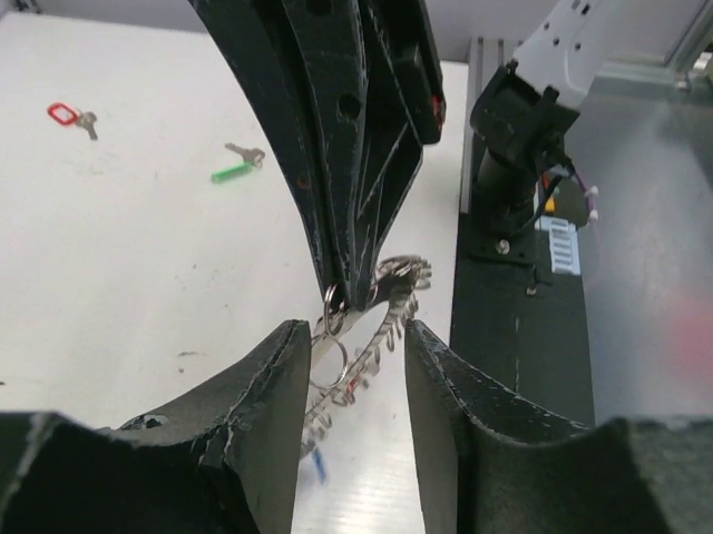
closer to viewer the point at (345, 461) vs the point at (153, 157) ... The point at (345, 461)
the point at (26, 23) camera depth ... 72.0 centimeters
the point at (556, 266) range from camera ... 49.4 centimeters
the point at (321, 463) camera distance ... 38.4 centimeters
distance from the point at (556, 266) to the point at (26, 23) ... 81.8 centimeters
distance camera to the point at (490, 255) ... 49.4 centimeters
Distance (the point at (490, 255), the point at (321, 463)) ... 26.0 centimeters
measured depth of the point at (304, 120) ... 17.0 centimeters
